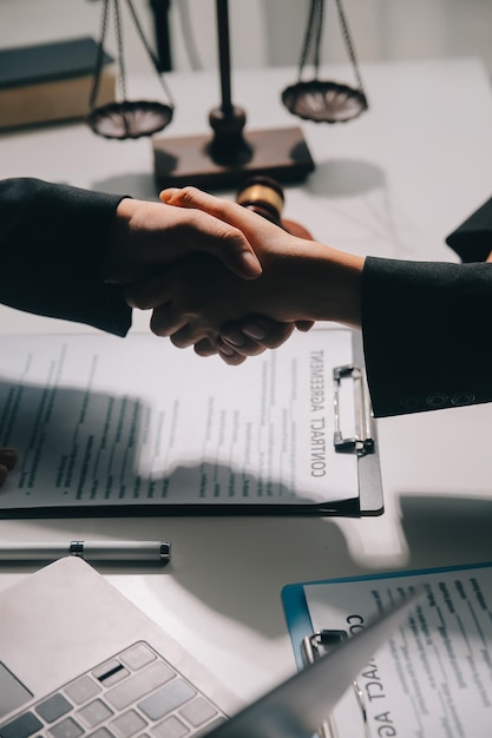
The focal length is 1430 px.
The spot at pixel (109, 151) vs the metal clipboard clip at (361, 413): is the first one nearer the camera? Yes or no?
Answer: No.
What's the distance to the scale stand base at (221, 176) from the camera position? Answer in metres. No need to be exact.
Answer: About 1.81 m.
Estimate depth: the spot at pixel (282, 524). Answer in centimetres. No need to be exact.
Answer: Depth: 130 cm.
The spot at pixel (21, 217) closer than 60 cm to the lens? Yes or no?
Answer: No.
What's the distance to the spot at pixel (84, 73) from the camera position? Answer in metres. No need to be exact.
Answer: I'd estimate 1.99 m.
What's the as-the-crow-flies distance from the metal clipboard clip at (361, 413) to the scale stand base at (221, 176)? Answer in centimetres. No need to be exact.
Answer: Straight line: 53 cm.
